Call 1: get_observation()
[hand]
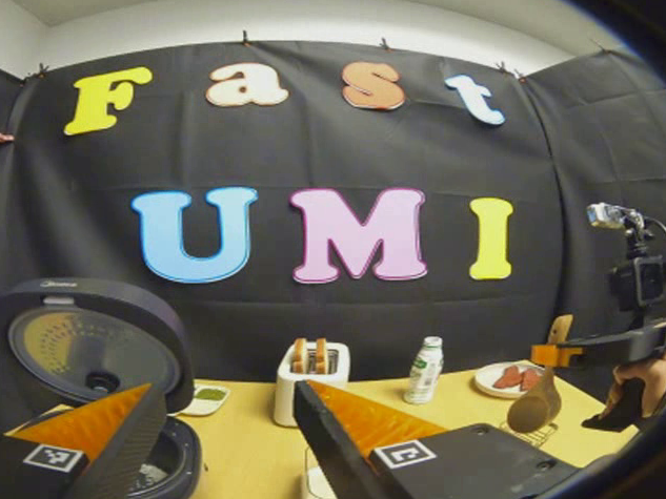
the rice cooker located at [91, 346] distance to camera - 0.281 metres
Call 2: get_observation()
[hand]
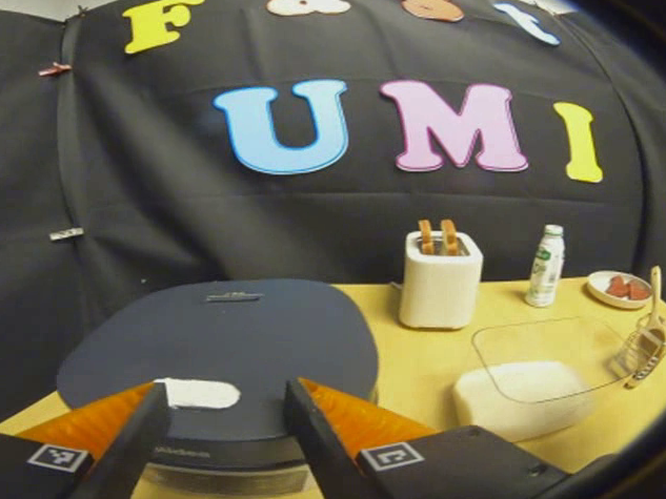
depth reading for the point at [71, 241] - 0.799 metres
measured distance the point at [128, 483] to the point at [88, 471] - 0.023 metres
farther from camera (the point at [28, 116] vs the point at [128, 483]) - The point at [28, 116]
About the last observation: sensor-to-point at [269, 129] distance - 0.769 metres
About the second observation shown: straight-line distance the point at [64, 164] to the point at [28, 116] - 0.222 metres
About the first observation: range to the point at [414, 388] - 0.640 metres
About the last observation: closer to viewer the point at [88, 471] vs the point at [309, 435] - The point at [88, 471]
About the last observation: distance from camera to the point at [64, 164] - 0.749 metres
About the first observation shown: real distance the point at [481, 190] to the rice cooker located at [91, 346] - 0.997 metres
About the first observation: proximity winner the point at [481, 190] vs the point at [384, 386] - The point at [384, 386]
